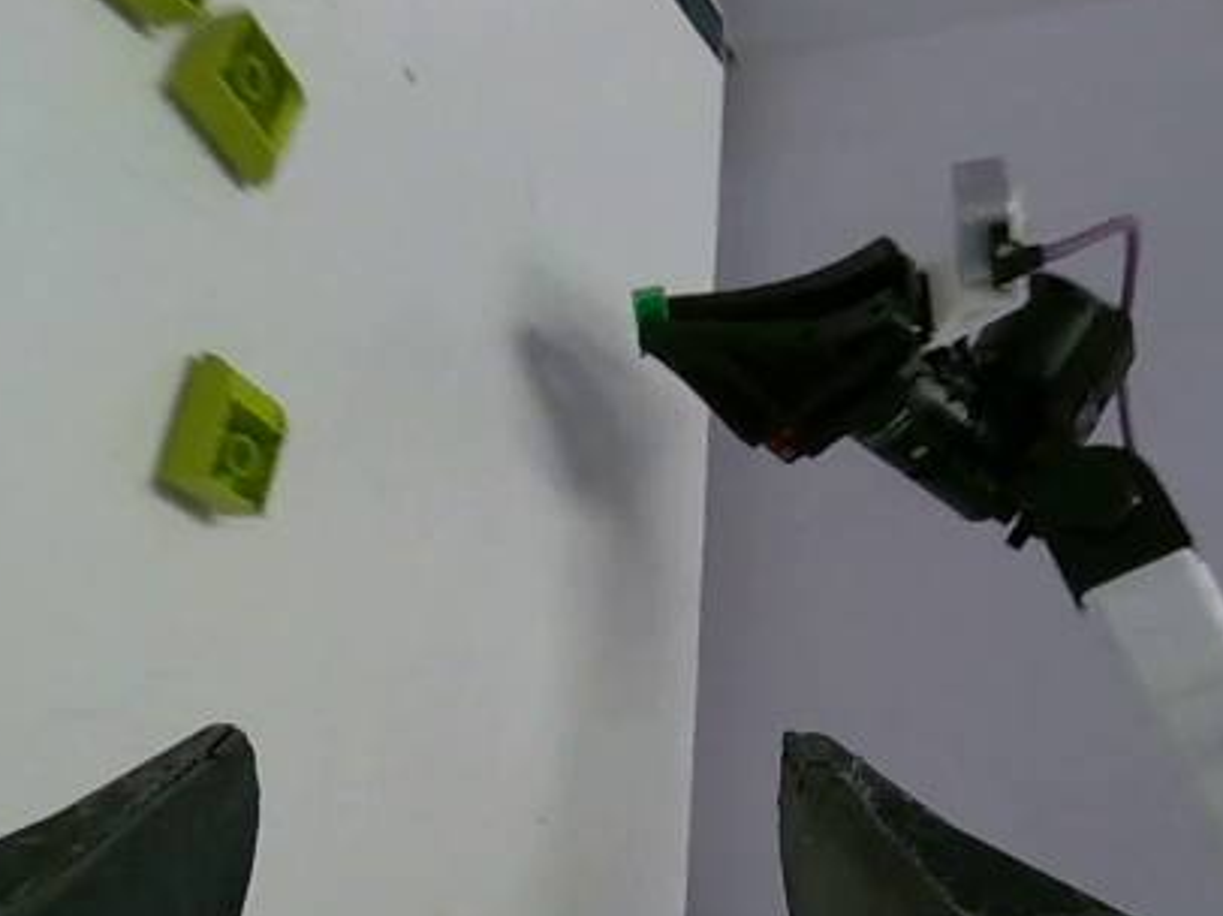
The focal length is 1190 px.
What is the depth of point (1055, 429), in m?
0.561
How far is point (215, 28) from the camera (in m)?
0.384
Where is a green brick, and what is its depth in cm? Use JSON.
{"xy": [227, 432], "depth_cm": 39.8}
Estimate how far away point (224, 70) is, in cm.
38.7
